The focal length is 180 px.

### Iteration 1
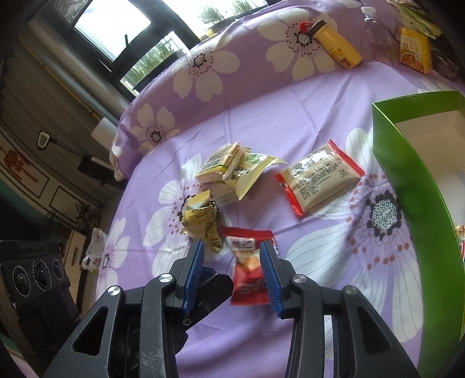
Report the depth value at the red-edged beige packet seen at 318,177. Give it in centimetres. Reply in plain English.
Along the camera's viewing axis, the red-edged beige packet seen at 318,177 is 18.6 cm out.

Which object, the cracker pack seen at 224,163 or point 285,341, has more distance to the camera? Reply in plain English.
Between the cracker pack seen at 224,163 and point 285,341, the one lying at greater depth is the cracker pack seen at 224,163.

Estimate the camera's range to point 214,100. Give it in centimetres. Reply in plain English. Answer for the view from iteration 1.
The z-distance from the camera to point 214,100 is 47.6 cm.

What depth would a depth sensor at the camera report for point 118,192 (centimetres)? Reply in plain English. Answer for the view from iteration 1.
Measured from the camera, point 118,192 is 174.8 cm away.


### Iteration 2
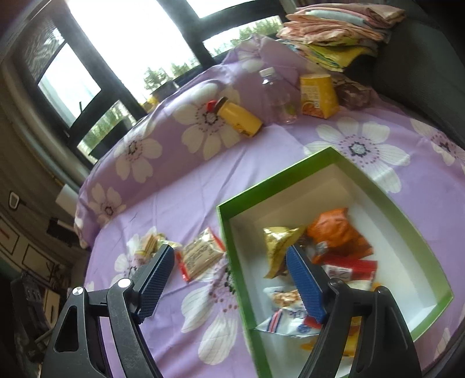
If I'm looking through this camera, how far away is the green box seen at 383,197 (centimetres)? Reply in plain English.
The depth at the green box seen at 383,197 is 15.2 cm.

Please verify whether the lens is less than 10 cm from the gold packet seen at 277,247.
No

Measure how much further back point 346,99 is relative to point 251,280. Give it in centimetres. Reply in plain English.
Seen from the camera, point 346,99 lies further off than point 251,280 by about 12.6 cm.

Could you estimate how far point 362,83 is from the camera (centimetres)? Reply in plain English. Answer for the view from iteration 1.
The distance from the camera to point 362,83 is 22.2 cm.

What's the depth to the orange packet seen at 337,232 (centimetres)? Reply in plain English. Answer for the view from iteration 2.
From the lens, the orange packet seen at 337,232 is about 17.3 cm away.

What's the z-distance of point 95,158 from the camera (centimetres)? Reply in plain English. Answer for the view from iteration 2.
The z-distance from the camera to point 95,158 is 117.8 cm.

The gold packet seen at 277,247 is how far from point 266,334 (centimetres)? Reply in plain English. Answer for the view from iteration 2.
The distance separating point 266,334 and the gold packet seen at 277,247 is roughly 11.0 cm.

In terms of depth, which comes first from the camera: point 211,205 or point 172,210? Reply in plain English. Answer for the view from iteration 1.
Comparing point 211,205 with point 172,210, the nearer to the camera is point 211,205.

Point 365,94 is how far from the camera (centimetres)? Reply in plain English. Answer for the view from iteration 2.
The distance from the camera to point 365,94 is 32.9 cm.

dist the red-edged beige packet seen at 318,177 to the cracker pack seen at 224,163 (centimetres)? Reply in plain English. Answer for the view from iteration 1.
The distance from the red-edged beige packet seen at 318,177 to the cracker pack seen at 224,163 is 12.1 cm.

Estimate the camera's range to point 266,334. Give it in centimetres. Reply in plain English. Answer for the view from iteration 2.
Along the camera's viewing axis, point 266,334 is 16.6 cm out.

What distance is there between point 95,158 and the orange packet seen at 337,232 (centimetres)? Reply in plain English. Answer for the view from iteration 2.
The real-world distance between point 95,158 and the orange packet seen at 337,232 is approximately 166.8 cm.

